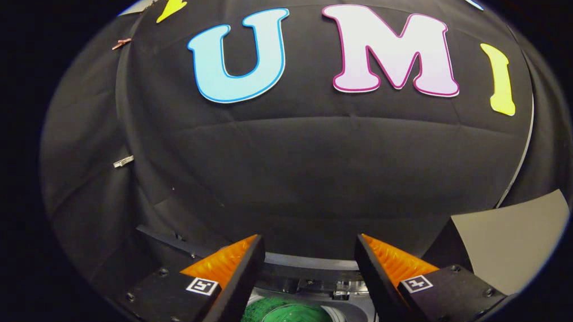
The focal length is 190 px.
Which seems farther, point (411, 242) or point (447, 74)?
point (411, 242)

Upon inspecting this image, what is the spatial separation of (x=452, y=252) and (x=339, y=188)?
431 mm

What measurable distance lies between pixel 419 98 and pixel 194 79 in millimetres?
660

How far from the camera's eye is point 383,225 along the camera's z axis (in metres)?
0.562

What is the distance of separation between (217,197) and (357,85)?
0.643 meters

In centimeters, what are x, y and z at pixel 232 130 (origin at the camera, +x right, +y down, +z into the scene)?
(-16.5, -10.4, 53.6)

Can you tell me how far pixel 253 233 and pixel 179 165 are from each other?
0.446 m

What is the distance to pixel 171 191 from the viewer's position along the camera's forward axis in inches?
29.86

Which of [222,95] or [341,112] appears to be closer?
[341,112]

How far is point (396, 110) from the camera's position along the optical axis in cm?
40.0

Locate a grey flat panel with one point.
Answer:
(515, 236)

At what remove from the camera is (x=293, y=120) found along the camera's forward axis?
482 mm

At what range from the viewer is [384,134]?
43.6 cm

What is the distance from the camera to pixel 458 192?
0.427 m

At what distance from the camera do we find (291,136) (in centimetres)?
50.2

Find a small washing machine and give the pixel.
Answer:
[354,313]

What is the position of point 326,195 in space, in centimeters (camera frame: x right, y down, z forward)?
(12.4, 12.4, 55.8)

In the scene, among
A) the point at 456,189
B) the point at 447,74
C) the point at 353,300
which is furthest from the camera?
the point at 456,189

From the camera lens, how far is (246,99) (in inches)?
19.10
